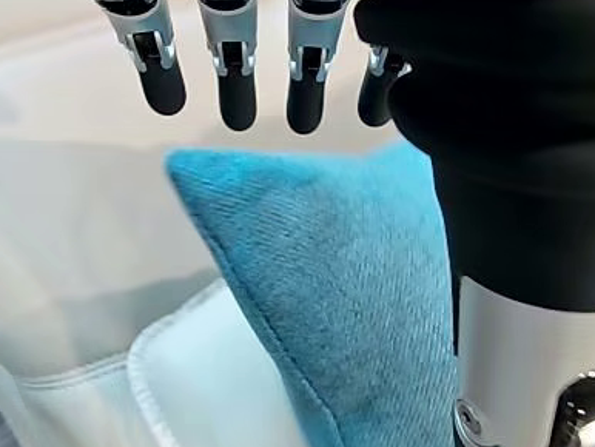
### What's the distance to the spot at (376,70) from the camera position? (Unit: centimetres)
14.8 centimetres

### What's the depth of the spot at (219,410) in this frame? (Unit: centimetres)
24.0 centimetres

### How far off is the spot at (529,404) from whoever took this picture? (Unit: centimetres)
6.7 centimetres

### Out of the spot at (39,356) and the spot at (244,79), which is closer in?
the spot at (244,79)

